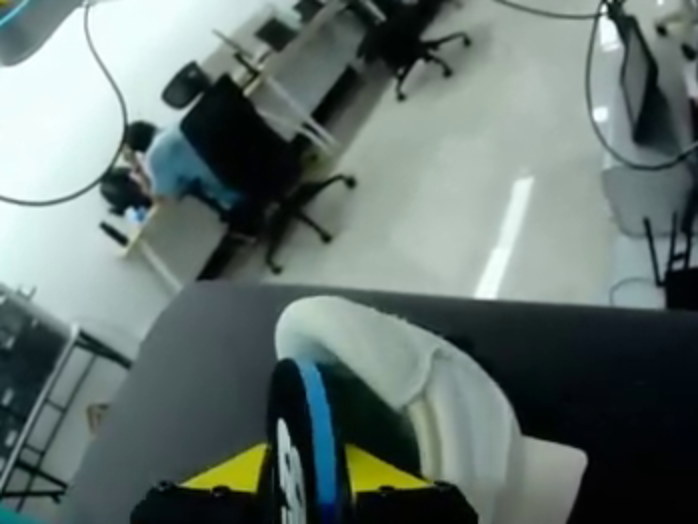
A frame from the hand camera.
Prompt: Could you estimate how far the spot at x=383, y=503 is from the camera (millimetres)?
Response: 78 millimetres

Prompt: Could you estimate how far the dark insole at x=313, y=417 is from the camera (millimetres)?
Response: 104 millimetres

Prompt: Could you estimate how far the spot at x=233, y=117 is from the camera (millimetres)?
Response: 1881 millimetres

Prompt: Could you estimate how far the spot at x=157, y=11 is from the camera (millimetres)?
Response: 2670 millimetres

Prompt: Could you estimate how far the spot at x=359, y=245 is from the camera (millimetres)?
Response: 1941 millimetres

Prompt: Could you estimate how far the spot at x=427, y=323 is from the camera (millimetres)?
Response: 251 millimetres

Prompt: Next: the spot at x=575, y=179 or the spot at x=567, y=275, which is closer to the camera?
Response: the spot at x=567, y=275

Prompt: How far apart, point to point, are the dark insole at x=313, y=417 and the spot at x=359, y=245 (millimetres)?
Response: 1842 millimetres

